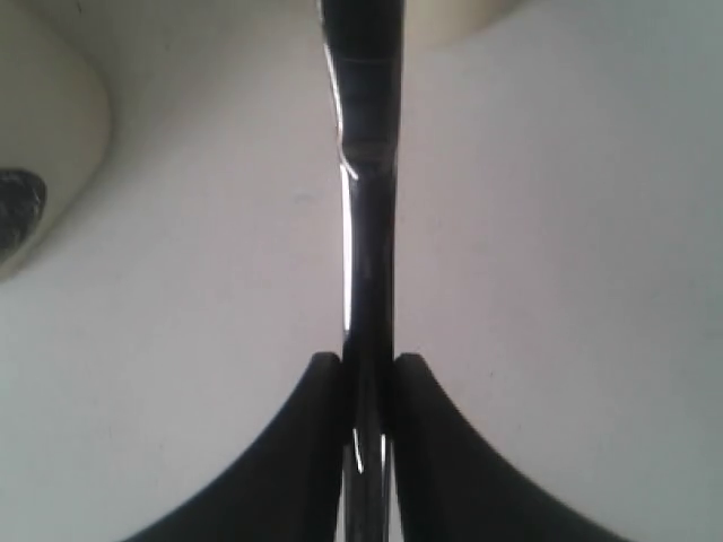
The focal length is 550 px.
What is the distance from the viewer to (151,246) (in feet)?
0.983

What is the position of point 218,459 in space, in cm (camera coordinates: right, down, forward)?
(-7.1, 10.7, 28.2)

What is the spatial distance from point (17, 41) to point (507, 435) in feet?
0.883

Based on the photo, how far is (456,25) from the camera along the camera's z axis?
10.85 inches

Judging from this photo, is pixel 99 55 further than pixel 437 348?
Yes

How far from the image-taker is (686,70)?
0.269 m

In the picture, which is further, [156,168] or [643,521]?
[156,168]

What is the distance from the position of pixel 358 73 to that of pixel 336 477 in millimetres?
68

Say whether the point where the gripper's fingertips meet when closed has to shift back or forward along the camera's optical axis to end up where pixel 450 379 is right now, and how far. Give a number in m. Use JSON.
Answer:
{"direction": "forward", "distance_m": 0.152}

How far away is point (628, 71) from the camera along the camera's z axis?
0.273m

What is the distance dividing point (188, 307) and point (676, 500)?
0.250 m

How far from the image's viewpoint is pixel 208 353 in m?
0.289

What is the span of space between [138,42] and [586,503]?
1.080 feet

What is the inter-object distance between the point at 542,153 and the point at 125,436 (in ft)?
0.840

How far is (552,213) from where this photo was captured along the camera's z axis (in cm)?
27.2

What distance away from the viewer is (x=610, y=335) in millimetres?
263

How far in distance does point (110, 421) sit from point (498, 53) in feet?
0.903

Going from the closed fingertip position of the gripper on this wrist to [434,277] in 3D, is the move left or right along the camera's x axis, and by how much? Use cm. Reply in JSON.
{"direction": "right", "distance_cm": 3.5}

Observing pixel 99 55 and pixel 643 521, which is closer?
pixel 643 521

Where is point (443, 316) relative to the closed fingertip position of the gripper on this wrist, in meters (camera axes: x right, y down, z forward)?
(0.040, 0.003, 0.155)

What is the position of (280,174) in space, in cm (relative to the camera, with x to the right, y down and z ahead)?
(-4.2, -3.8, 29.4)

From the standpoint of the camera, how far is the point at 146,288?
297 mm

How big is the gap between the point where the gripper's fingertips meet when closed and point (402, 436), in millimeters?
26

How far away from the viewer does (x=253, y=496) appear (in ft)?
0.223

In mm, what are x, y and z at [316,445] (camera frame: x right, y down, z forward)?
(-6, 29, 81)
